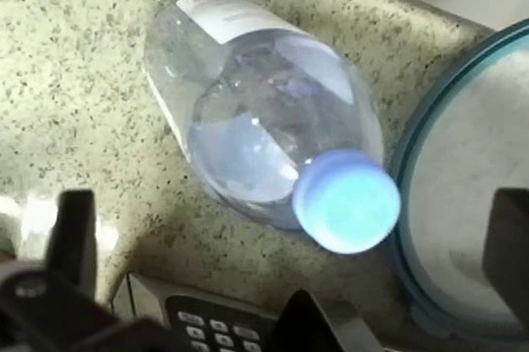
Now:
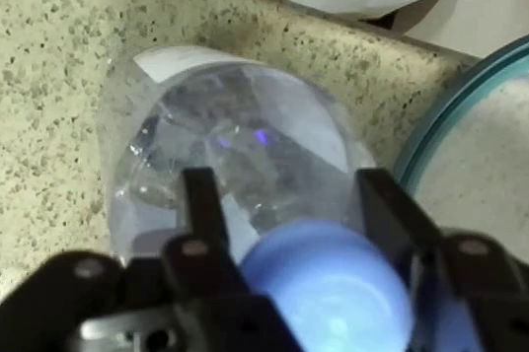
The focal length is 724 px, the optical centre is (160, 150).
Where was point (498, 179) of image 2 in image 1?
[496, 132]
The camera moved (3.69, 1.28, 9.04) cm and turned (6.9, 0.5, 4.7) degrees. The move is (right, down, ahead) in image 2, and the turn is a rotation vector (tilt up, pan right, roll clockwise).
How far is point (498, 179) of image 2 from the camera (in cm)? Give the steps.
In image 1: (496, 132)
Lens distortion: small
Without the rotation = (496, 132) rotated by (-6.9, -0.5, -4.7) degrees = (490, 192)
Disparity in y = 192 - 179 = 13 px
Pixels from centre = 192 - 150 = 42 px
Depth = (focal length * move down - pixels from centre * move ahead) / disparity = (724 * 1.28 - 42 * 9.04) / 13 = (926.72 - 379.68) / 13 = 547.04 / 13 = 42.1 cm
